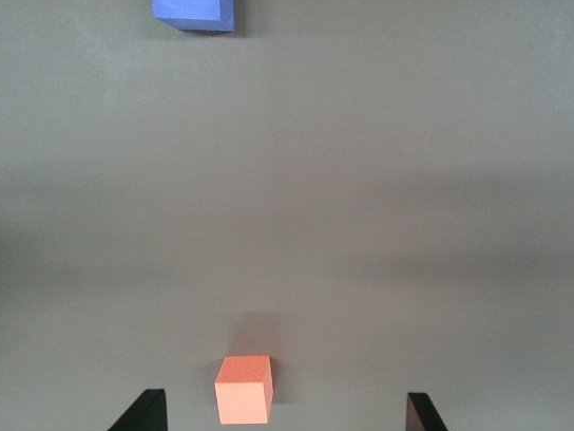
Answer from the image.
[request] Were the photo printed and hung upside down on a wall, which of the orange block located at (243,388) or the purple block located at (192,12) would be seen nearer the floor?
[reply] The purple block.
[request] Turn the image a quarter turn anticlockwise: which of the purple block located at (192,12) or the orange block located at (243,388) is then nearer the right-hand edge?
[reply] The orange block.
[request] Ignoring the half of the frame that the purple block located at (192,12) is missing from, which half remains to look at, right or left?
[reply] Left.
